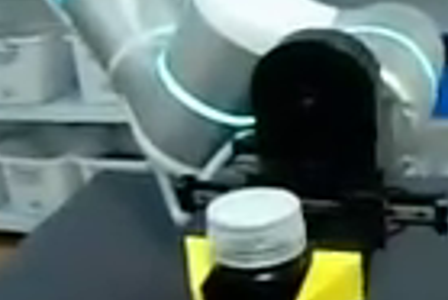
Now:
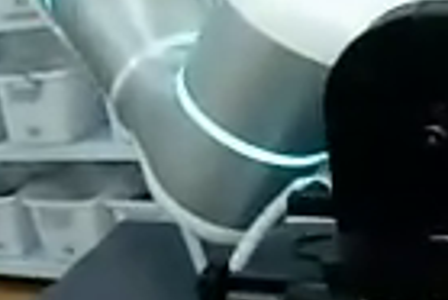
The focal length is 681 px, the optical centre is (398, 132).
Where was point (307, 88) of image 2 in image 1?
[250, 73]
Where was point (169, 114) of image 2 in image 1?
[153, 86]
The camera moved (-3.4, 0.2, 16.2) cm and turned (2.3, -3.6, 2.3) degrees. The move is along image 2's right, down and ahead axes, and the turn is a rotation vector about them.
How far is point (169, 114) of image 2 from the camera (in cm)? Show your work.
In image 1: (153, 86)
Lens distortion: too large to triangulate
Estimated depth ~ 37.5 cm
